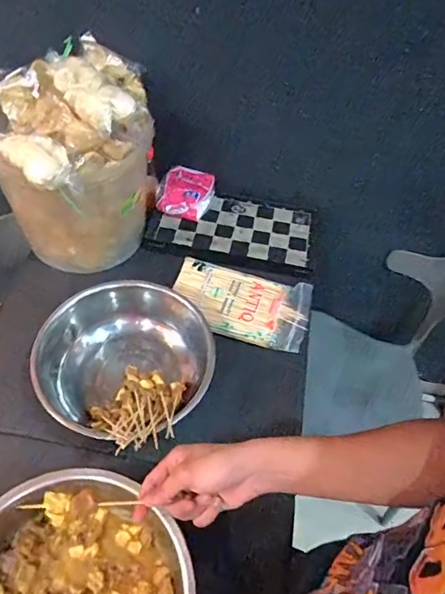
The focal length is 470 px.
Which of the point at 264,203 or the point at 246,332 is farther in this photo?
the point at 264,203

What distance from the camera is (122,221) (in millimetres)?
926

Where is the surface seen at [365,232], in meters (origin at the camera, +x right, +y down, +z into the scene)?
(0.325, -0.147, 1.072)

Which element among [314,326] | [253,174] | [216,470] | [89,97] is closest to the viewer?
[216,470]

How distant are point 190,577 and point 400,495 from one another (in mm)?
282

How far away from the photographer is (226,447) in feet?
1.58

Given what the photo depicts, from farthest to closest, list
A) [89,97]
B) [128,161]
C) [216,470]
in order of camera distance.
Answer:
[128,161]
[89,97]
[216,470]

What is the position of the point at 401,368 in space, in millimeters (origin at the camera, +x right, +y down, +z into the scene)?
(477, 191, 1256)

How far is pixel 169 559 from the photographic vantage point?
644 mm

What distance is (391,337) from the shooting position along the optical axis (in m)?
1.28

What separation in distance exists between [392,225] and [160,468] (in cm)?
76.5

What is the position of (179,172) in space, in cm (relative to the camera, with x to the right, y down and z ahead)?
(-9.3, -27.0, 101.6)

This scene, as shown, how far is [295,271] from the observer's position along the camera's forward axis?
3.190ft

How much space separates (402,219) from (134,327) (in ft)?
2.00

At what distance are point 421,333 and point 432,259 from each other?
0.792ft

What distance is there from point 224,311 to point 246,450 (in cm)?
43.4

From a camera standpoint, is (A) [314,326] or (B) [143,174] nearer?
(B) [143,174]

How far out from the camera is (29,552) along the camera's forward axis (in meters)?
0.64

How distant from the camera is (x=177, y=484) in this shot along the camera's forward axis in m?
0.47

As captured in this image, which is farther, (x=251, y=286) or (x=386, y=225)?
(x=386, y=225)

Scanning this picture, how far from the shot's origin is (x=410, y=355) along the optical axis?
1274 millimetres

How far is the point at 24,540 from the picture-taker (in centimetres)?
64.4

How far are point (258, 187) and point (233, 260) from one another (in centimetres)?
18.2
